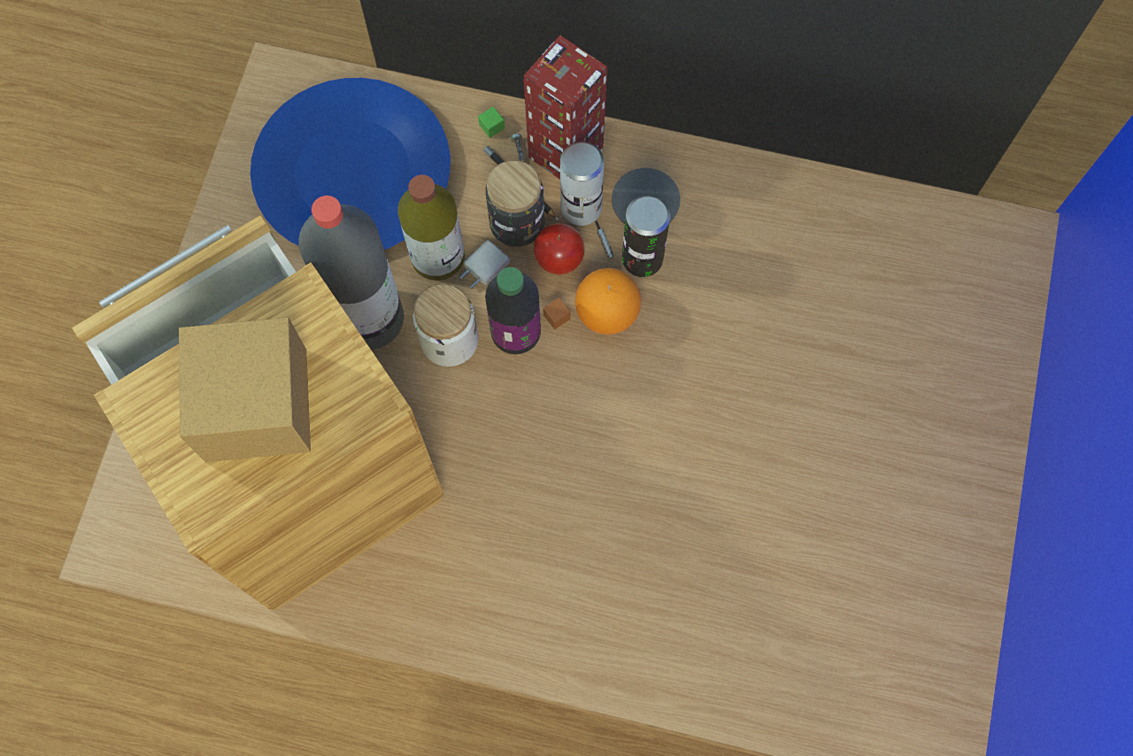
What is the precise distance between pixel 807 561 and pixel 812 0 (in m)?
0.88

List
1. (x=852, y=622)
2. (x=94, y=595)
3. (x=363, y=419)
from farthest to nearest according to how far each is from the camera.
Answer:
(x=94, y=595), (x=852, y=622), (x=363, y=419)

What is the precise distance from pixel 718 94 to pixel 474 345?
0.87 metres

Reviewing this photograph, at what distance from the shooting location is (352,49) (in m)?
2.54

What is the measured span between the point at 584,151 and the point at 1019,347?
59.7cm

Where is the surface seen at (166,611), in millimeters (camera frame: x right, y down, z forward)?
(-665, 388, 2191)

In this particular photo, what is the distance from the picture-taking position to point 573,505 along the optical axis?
158.7 centimetres

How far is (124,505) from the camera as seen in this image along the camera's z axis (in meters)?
1.59

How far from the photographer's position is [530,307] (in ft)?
5.05

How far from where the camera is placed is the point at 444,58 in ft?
7.78

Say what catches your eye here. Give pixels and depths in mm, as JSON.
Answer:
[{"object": "bottle", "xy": [431, 229], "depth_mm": 1549}, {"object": "block", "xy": [491, 122], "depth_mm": 1726}]

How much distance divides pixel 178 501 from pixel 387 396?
0.713 ft

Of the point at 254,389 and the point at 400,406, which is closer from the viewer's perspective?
the point at 254,389

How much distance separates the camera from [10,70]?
2522 mm

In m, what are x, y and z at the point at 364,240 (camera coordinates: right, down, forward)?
(-0.218, -0.149, 1.423)

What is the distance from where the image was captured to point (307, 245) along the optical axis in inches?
55.95

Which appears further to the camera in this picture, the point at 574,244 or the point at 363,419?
the point at 574,244

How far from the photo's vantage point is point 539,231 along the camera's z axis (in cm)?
168.3
